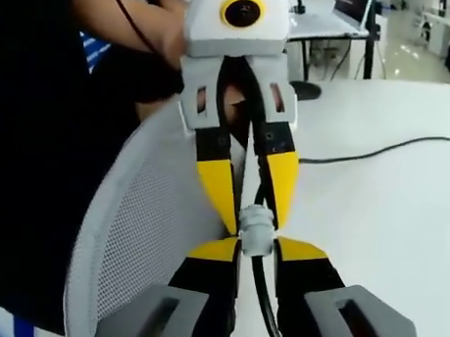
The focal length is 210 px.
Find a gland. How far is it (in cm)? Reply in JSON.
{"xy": [255, 231], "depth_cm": 11.1}
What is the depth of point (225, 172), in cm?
12.2
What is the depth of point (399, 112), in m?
0.416
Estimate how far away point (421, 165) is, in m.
0.294
